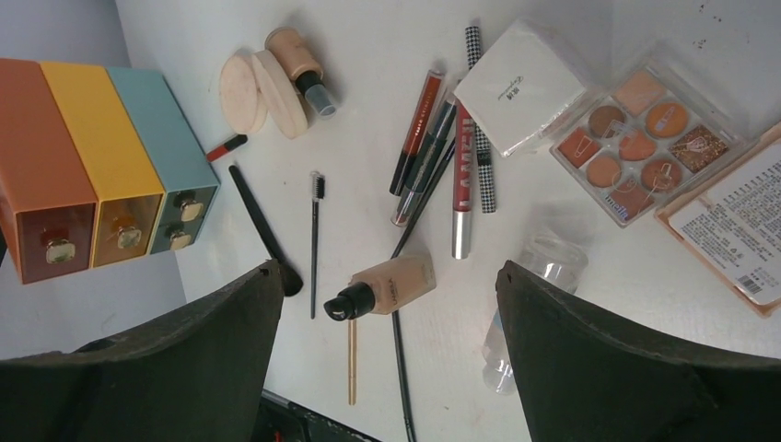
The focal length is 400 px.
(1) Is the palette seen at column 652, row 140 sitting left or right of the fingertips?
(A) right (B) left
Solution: A
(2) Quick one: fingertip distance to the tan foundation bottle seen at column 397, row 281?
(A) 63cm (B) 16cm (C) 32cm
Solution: B
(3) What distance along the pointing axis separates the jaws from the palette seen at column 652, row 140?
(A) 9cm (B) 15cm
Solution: A
